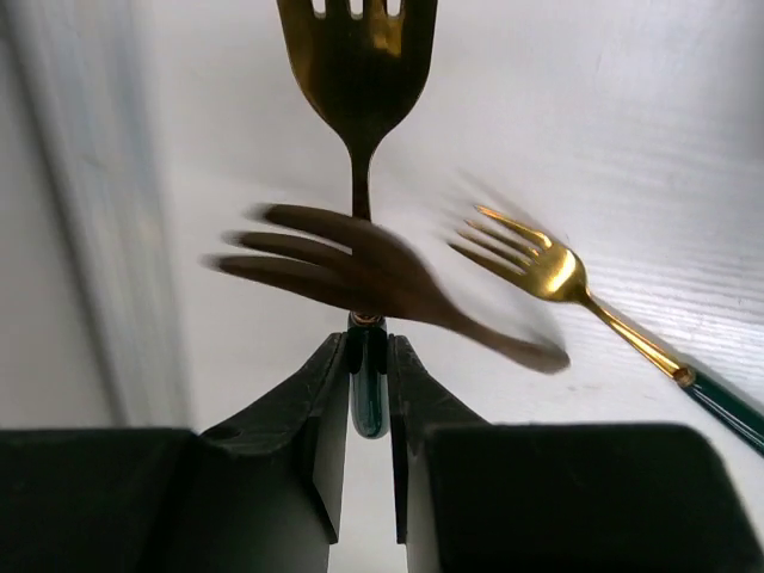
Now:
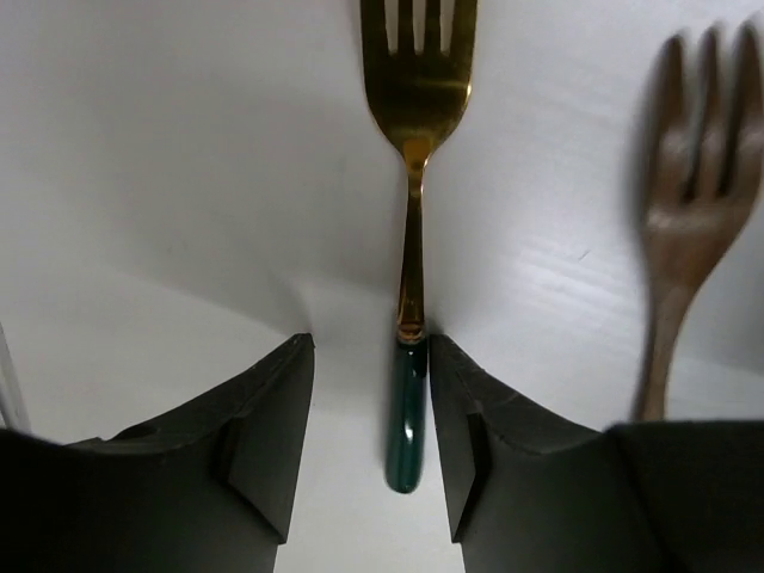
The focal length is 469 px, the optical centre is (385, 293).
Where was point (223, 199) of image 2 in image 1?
hidden
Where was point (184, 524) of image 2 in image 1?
on the gripper
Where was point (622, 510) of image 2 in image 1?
on the gripper
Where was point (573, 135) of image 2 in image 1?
out of view
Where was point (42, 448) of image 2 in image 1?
on the gripper
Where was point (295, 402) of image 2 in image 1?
on the gripper
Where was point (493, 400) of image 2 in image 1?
on the gripper
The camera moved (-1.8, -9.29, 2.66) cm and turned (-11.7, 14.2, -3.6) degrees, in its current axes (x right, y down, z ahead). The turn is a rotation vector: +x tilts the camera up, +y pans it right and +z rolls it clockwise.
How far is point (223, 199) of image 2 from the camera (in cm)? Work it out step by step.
In image 1: hidden, so can't triangulate
Depth ≈ 12.6 cm
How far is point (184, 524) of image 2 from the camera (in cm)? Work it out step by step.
In image 1: it moves with the camera, so can't triangulate
Depth ≈ 6.1 cm
